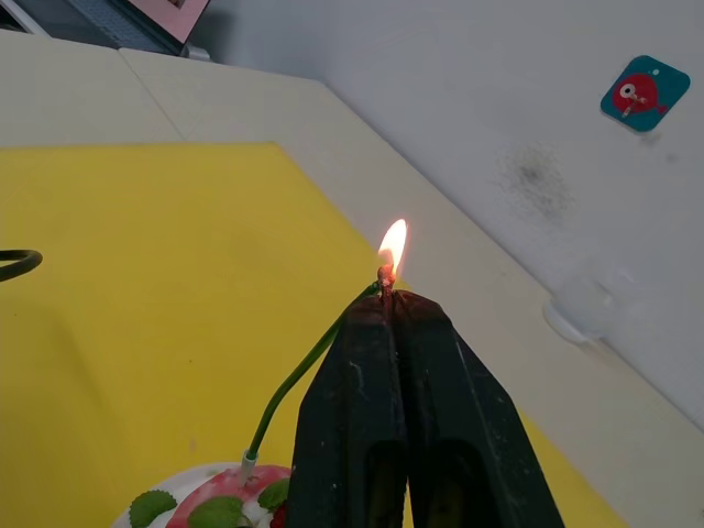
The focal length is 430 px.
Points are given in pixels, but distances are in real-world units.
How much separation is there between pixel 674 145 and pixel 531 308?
26.8 centimetres

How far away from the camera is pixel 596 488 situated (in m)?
0.38

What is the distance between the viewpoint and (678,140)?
20.81 inches

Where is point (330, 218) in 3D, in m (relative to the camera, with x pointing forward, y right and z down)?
(0.499, -0.023, -0.052)

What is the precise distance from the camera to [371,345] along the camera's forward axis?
0.239 feet

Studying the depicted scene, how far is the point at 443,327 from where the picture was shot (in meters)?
0.08

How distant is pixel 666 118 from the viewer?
0.54 m

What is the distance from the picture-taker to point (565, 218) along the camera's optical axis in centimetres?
62.4

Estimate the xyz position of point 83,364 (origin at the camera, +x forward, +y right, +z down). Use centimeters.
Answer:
(25.1, -15.7, 5.9)

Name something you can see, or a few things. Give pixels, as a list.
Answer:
- thin greenish candle (286, 384)
- flame (393, 248)

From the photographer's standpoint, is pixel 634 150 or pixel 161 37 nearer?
pixel 634 150

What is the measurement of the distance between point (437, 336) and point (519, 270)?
2.039 ft

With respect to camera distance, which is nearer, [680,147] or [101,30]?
[680,147]

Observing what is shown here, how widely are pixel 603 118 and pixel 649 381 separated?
362 millimetres

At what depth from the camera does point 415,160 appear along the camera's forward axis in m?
0.79

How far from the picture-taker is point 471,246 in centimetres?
63.0

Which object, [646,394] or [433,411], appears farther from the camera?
[646,394]

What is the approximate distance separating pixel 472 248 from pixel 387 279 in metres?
0.55
